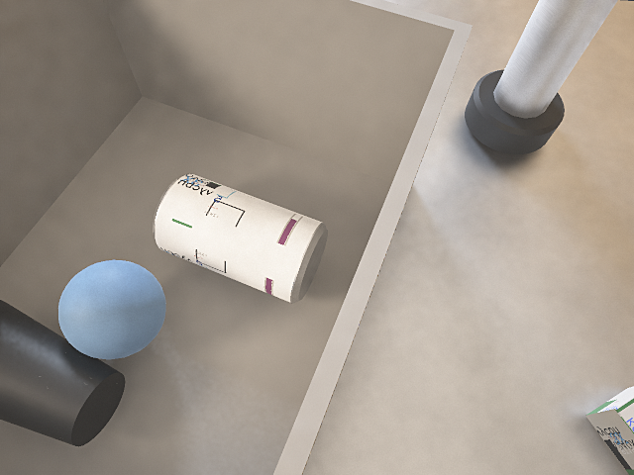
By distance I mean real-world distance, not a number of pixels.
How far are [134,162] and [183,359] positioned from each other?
0.198 m

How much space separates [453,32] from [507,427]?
275mm

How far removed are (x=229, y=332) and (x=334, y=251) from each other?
0.110m

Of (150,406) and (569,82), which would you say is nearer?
(150,406)

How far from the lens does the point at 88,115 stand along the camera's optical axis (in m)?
0.405

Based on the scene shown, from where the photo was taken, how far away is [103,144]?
0.435 m

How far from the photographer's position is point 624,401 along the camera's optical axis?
0.307 meters

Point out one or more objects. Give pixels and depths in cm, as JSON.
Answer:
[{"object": "ball", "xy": [112, 310], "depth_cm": 27.7}]

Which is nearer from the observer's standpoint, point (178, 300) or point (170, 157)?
point (178, 300)

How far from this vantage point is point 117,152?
43.1 centimetres

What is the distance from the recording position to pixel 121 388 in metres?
0.309

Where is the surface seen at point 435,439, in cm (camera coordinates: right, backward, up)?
(8.5, -32.3, -14.5)

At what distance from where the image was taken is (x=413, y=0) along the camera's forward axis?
22.07 inches

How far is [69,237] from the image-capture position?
0.387 m

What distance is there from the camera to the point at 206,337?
34.9 cm

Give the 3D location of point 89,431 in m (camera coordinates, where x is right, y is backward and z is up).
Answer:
(-0.146, -0.289, -0.125)

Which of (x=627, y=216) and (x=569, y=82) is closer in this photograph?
(x=627, y=216)

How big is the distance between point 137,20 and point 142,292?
23.7 centimetres
